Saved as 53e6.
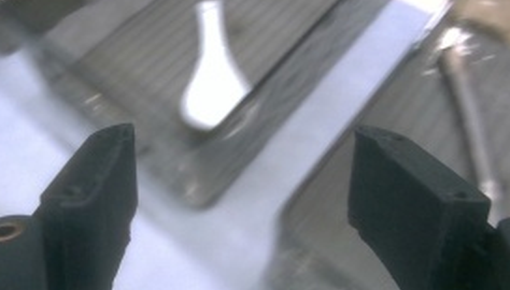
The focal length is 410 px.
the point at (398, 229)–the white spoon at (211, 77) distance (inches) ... 7.7
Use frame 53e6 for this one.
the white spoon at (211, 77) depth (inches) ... 10.4
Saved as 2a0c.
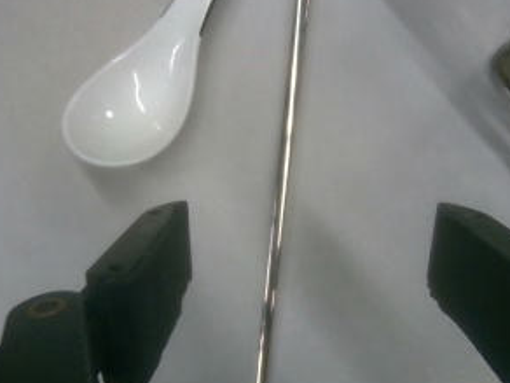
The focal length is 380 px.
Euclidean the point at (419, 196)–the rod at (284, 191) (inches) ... 2.3
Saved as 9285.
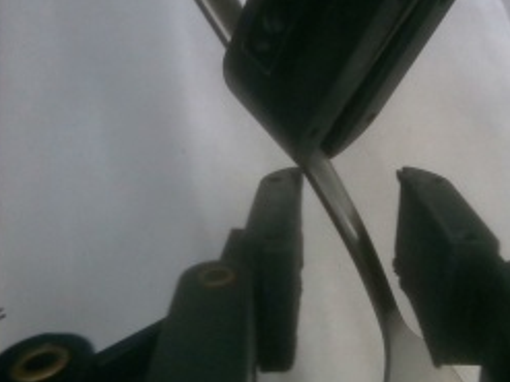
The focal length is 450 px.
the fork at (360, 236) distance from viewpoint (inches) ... 3.5
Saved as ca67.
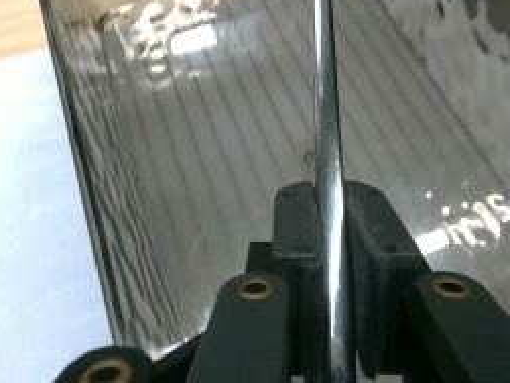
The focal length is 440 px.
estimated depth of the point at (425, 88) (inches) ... 8.2
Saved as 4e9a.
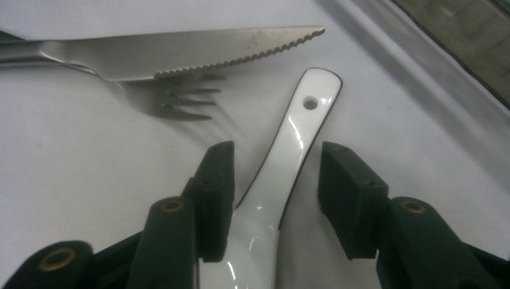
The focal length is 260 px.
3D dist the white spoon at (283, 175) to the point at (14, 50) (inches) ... 5.6
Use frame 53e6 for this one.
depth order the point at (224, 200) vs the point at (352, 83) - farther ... point at (352, 83)
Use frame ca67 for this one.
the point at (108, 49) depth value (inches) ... 9.2
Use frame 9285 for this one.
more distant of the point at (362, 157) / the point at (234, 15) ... point at (362, 157)
